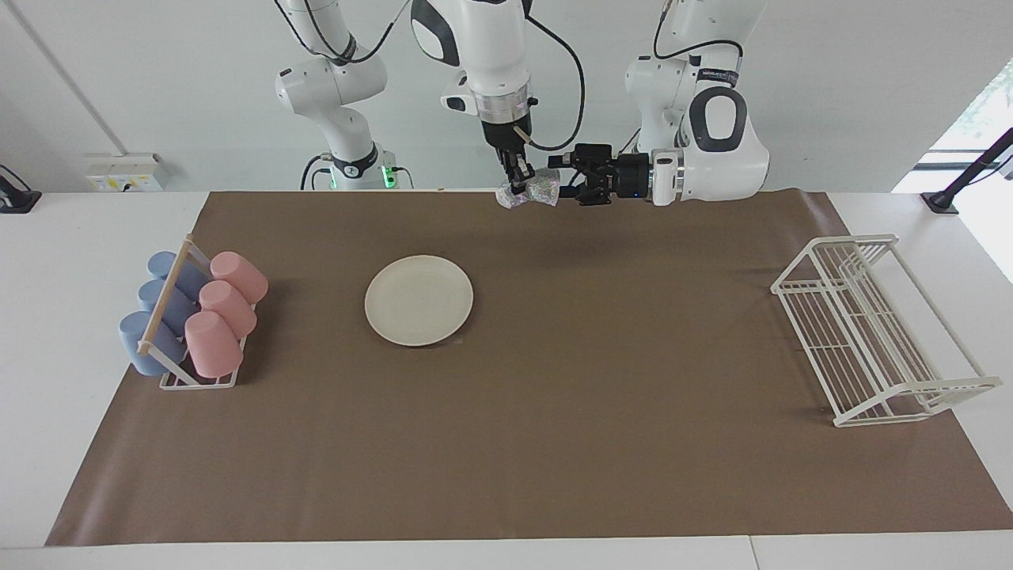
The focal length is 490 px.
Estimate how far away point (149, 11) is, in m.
1.44
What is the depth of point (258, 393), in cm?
92.0
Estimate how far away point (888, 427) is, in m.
0.90
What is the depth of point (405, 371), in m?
0.95
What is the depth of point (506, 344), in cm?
99.2
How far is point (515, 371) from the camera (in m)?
0.96
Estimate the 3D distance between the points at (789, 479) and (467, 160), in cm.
152.6
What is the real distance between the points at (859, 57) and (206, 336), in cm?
209.7
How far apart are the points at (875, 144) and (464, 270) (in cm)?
188.2
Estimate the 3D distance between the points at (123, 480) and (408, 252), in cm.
66.1
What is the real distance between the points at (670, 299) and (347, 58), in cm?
87.9
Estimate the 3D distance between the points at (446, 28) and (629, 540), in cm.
79.8
